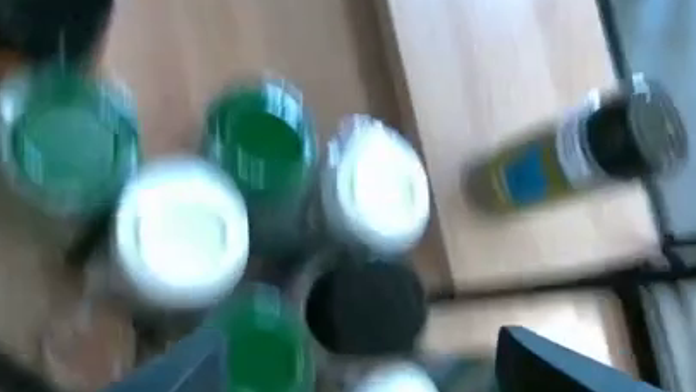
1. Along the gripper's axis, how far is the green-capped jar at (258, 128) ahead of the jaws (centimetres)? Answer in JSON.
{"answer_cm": 11.1}
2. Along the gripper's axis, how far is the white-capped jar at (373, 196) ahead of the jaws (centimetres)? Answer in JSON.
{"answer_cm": 11.8}
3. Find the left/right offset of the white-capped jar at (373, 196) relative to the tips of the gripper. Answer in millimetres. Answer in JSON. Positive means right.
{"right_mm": 13}
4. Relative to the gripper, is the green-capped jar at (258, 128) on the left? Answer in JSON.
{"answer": true}
